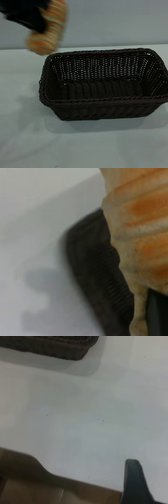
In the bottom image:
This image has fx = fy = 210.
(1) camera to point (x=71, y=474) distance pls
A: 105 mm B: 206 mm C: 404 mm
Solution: C
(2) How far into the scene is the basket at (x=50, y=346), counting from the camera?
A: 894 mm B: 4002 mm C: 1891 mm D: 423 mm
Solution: D
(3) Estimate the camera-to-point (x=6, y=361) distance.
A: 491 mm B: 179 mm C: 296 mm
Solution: A
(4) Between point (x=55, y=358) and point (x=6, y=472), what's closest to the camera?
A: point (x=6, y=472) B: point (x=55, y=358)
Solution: B
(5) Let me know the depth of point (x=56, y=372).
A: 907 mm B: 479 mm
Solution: B
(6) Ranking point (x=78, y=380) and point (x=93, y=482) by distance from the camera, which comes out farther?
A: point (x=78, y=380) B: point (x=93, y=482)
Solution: A
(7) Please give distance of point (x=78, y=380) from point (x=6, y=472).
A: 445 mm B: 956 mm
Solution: B
